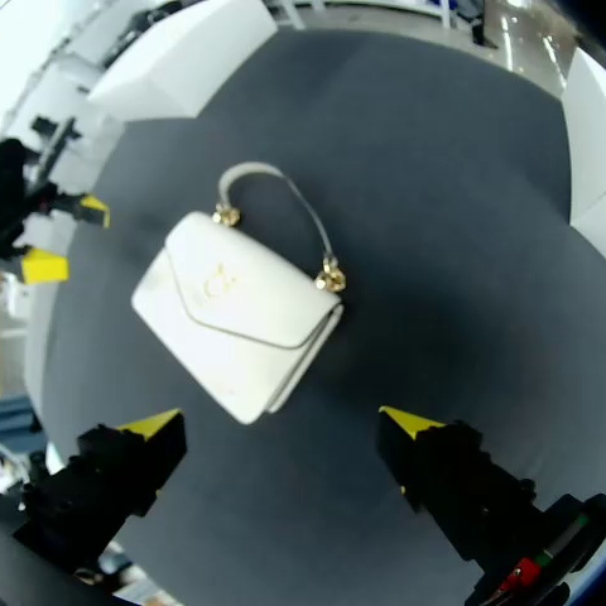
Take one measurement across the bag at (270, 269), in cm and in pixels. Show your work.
Actual size ≈ 20.2 cm
Opposite edges: (183, 364), (319, 217)
Size in pixels = sqrt((319 - 183)^2 + (364 - 217)^2) = 200 px
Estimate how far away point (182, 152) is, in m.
0.368
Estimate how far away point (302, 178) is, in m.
0.281
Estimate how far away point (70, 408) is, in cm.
46.7
